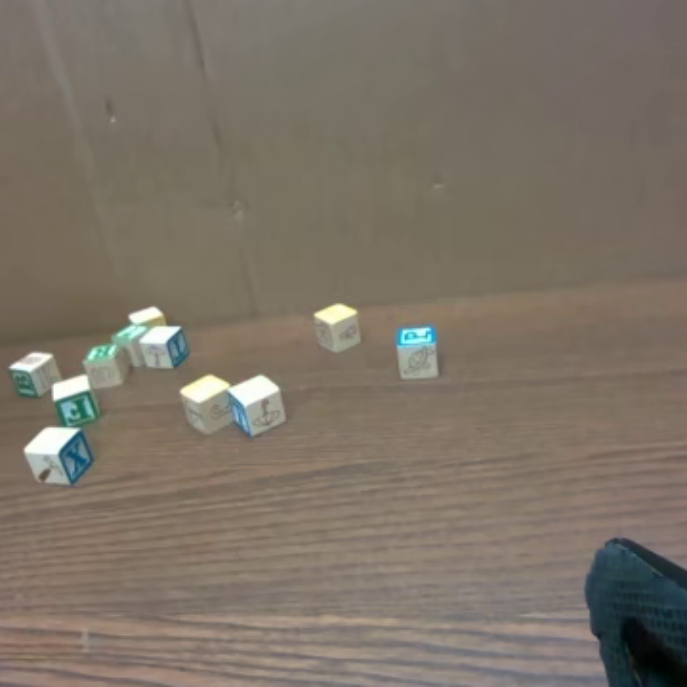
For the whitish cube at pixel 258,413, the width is 3.5 cm.
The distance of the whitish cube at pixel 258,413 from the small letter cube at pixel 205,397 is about 4.3 cm.
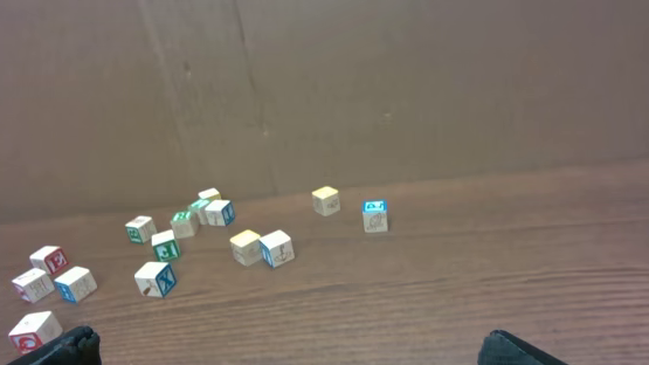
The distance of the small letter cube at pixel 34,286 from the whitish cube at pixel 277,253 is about 31.5 cm.
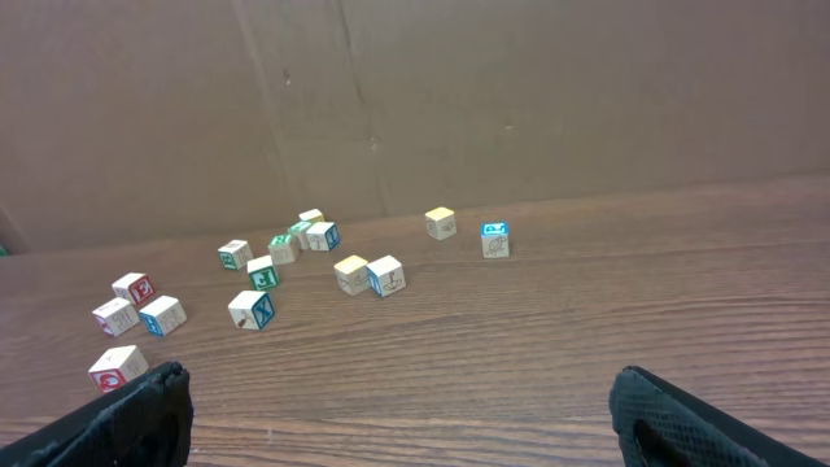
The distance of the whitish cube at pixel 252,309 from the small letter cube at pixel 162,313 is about 11.2 cm.
